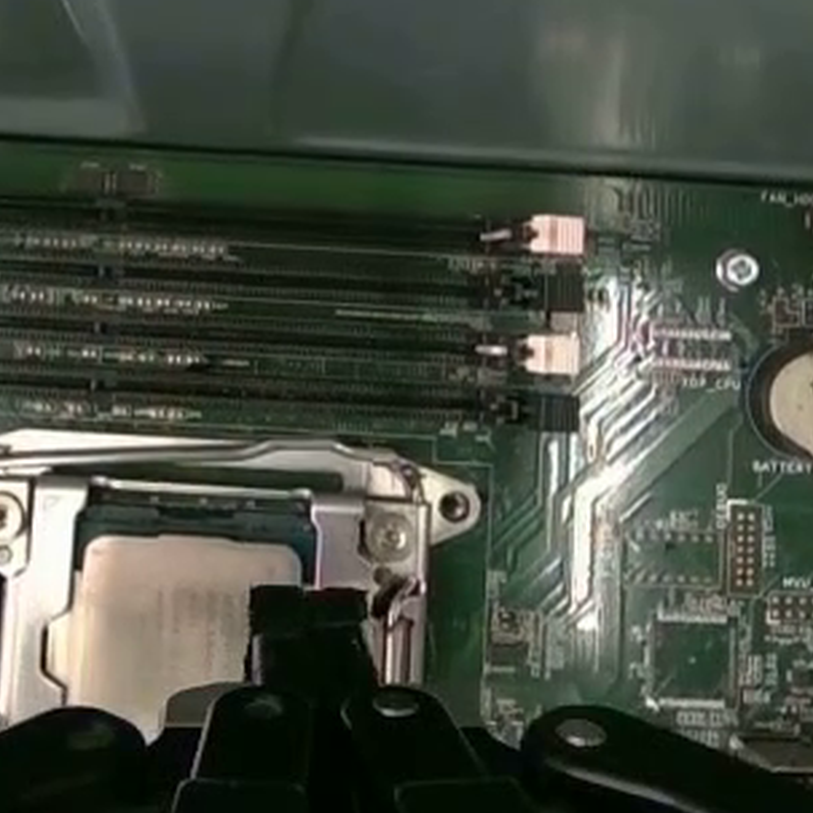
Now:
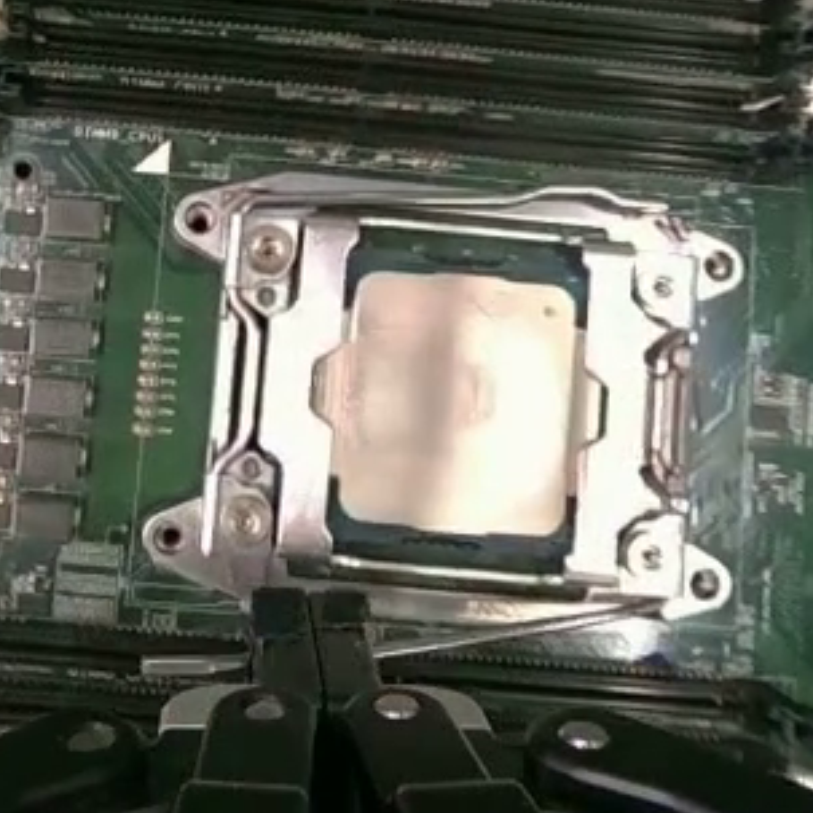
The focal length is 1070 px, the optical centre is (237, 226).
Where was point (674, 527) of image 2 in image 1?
hidden
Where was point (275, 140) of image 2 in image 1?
[13, 396]
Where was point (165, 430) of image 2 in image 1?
out of view
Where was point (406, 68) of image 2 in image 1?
[140, 321]
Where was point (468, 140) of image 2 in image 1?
[203, 391]
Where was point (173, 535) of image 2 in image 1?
out of view
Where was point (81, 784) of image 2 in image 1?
on the gripper
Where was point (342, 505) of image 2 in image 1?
hidden
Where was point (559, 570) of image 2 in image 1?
out of view
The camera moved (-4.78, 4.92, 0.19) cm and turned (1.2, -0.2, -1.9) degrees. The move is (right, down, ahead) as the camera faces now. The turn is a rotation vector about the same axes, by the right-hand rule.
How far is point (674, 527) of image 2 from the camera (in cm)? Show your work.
In image 1: hidden, so can't triangulate
Estimated depth ≈ 18.2 cm
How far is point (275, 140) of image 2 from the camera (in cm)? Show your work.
In image 1: (13, 396)
Lens distortion: small
Corrected for the turn = (13, 396) rotated by (-1.2, 0.2, 1.9) degrees = (10, 411)
Parallax in y = 411 − 140 = 271 px
Pixels from centre = 411 − 226 = 185 px
Depth = (focal length × move down − pixels from centre × move ahead) / parallax = (1070 × 4.92 − 185 × 0.19) / 271 = (5264.4 − 35.15) / 271 = 5229.25 / 271 = 19.3 cm
